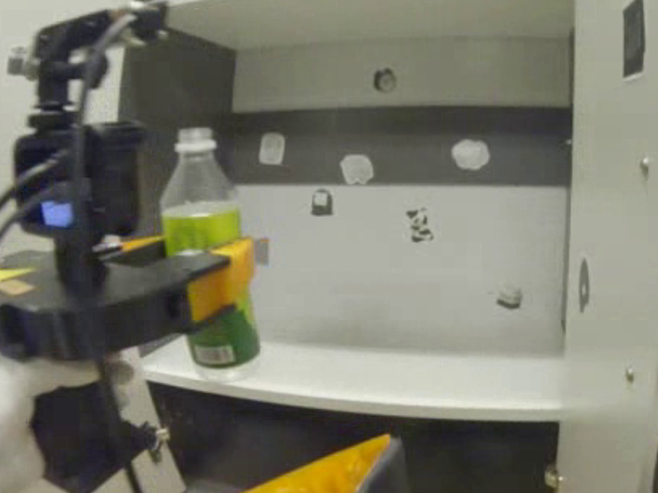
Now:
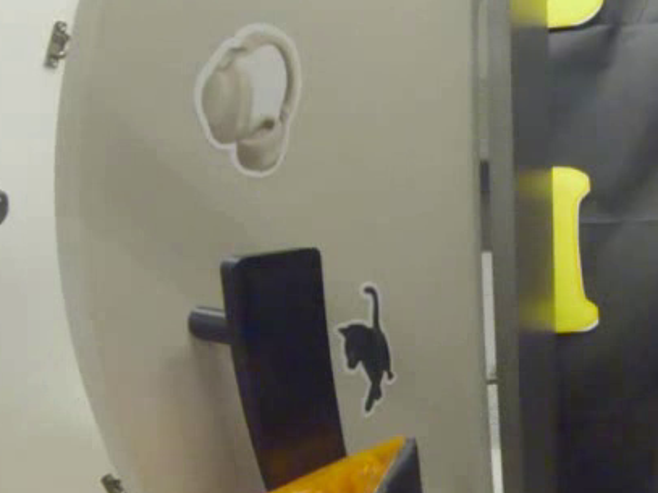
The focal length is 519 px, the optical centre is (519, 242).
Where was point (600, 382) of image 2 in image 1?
hidden
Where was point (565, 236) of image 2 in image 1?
hidden
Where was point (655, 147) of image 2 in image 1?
hidden
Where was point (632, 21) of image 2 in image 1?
out of view
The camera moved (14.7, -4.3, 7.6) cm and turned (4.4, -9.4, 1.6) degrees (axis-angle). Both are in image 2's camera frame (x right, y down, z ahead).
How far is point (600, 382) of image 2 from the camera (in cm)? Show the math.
In image 1: hidden, so can't triangulate
Depth by eye ~ 84.5 cm
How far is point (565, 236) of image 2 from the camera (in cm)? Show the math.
In image 1: hidden, so can't triangulate
Depth by eye ~ 82.9 cm
